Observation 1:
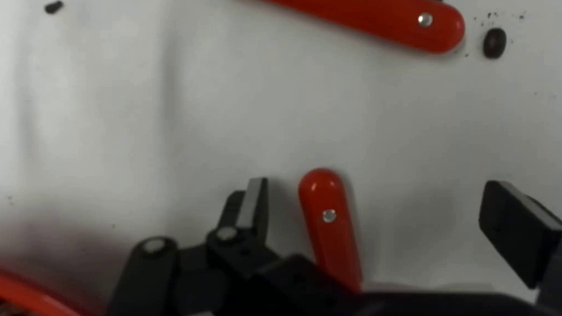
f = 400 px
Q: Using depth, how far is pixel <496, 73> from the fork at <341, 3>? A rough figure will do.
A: About 3 inches.
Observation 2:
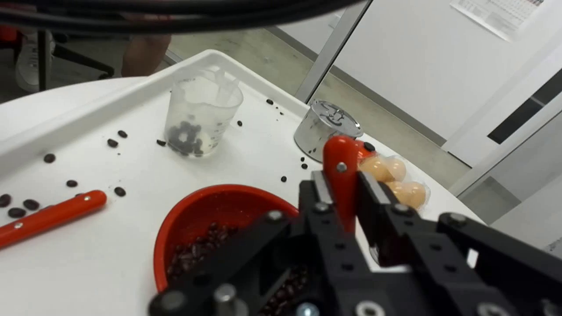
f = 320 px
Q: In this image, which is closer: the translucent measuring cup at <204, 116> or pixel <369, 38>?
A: The translucent measuring cup at <204, 116>.
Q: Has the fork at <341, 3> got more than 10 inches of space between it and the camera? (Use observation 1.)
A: No.
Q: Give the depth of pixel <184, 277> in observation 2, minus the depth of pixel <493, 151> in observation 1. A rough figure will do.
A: -3 inches.
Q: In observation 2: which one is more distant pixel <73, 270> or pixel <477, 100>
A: Pixel <477, 100>.
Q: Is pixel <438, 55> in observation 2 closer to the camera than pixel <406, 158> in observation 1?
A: No.
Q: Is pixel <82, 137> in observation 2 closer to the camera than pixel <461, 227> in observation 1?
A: No.
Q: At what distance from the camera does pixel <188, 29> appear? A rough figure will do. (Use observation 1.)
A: About 6 inches.
